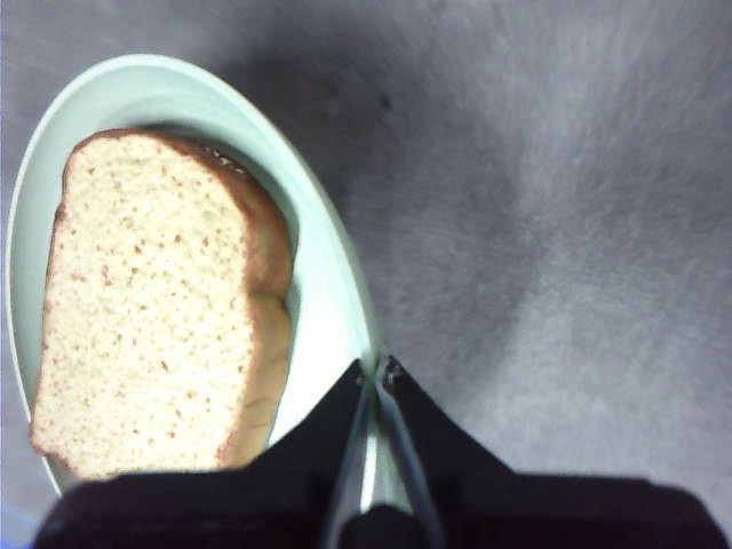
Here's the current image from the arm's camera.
the surface at (311,287) depth (cm): 16.0
estimated 3D distance, the surface at (311,287) to the surface at (297,341) (cm): 2.0
spatial distance the surface at (379,361) to the surface at (227,169) (cm): 8.0
the surface at (446,77) z distance from camera (cm): 20.0
excess range of the surface at (507,460) relative to the surface at (379,361) (cm): 7.4
depth of the surface at (297,341) (cm): 16.8
